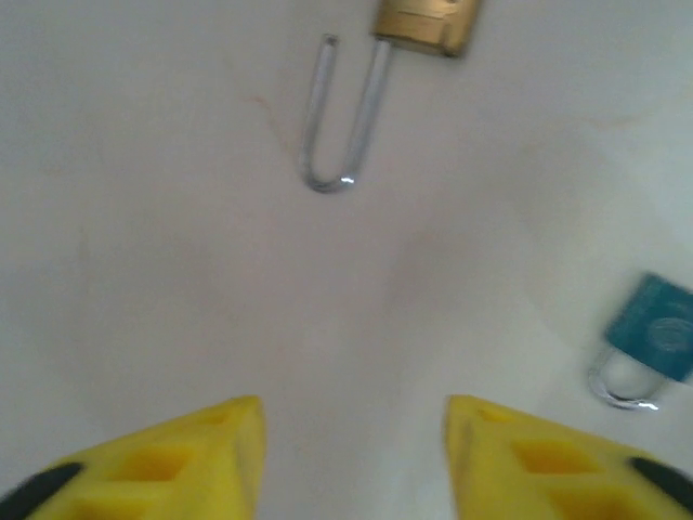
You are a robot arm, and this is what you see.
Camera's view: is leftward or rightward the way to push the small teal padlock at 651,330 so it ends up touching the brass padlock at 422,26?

leftward

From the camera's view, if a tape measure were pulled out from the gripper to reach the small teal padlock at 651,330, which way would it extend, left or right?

right

